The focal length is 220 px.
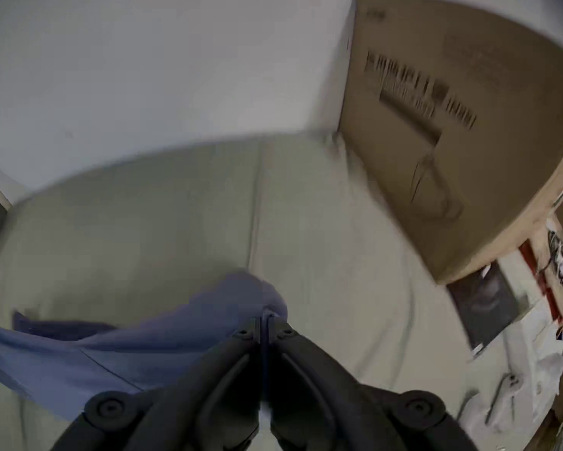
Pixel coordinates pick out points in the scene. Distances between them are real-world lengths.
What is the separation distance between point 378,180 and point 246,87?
440 mm

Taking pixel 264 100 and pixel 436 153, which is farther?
pixel 264 100

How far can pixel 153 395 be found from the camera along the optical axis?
0.04 meters

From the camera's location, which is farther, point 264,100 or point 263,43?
point 264,100

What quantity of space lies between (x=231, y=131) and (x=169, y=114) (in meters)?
0.20

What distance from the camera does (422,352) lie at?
276mm

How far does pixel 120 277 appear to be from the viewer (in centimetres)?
32.4

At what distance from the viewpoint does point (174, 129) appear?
0.57m

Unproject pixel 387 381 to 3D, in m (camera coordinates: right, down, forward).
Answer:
(0.165, 0.231, 0.250)

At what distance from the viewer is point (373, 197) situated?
486 millimetres

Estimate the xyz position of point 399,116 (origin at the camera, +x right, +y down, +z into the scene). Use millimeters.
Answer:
(267, -241, 405)

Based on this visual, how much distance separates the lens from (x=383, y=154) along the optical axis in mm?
497

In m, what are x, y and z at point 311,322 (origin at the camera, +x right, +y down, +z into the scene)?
(0.046, 0.145, 0.307)

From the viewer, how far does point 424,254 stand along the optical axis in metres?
0.40

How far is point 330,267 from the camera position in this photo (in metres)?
0.37

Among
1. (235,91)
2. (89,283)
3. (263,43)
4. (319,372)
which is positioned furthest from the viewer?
(235,91)

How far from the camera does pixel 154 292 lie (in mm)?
315

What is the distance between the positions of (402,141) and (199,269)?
49.0cm

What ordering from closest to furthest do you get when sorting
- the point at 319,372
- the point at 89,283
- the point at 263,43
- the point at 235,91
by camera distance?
the point at 319,372 < the point at 89,283 < the point at 263,43 < the point at 235,91

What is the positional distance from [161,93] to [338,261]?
0.61 metres

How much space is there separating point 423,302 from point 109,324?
1.823 feet

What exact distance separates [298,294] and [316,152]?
40.8 centimetres

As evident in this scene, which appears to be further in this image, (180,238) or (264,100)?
(264,100)
